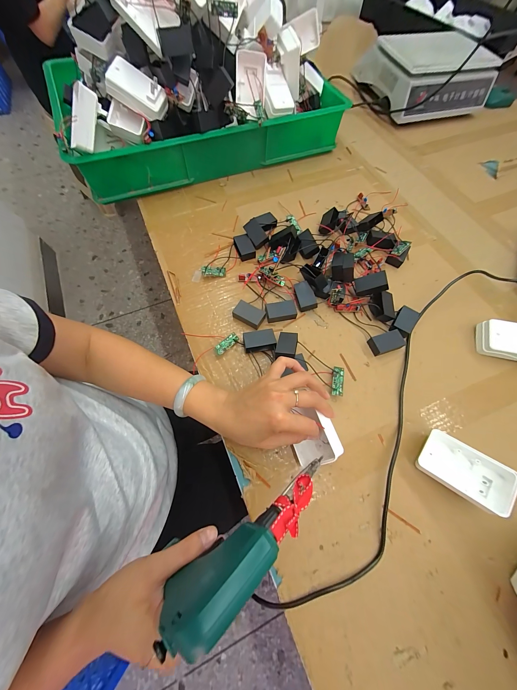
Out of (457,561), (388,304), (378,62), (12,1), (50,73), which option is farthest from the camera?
(12,1)

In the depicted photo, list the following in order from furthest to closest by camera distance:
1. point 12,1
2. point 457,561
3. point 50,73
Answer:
point 12,1 → point 50,73 → point 457,561

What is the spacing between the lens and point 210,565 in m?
0.196

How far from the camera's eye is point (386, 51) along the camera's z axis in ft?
2.172

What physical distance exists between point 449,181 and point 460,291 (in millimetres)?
346

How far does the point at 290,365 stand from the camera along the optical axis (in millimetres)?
310

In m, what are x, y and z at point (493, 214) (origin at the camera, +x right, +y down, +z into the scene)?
(0.532, -0.294, 0.533)

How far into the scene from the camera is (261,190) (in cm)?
52.9

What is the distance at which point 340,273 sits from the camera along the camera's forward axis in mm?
407

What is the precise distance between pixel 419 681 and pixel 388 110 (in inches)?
43.75

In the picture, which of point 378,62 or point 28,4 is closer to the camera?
point 378,62

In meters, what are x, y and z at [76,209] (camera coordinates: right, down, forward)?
(-1.196, -0.892, 1.551)

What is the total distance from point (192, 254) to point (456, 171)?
0.698m

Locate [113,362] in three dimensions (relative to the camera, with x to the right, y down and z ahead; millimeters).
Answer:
(-185, 22, 301)

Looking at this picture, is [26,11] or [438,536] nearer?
[438,536]

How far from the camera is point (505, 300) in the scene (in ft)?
1.411

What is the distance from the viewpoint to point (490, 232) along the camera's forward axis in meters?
0.511

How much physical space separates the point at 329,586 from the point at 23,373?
1.239 ft

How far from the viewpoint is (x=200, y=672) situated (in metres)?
0.740

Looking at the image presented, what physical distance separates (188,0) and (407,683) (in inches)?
36.04

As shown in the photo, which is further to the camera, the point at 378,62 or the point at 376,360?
the point at 378,62

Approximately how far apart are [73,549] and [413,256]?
661mm

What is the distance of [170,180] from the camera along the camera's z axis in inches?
19.70
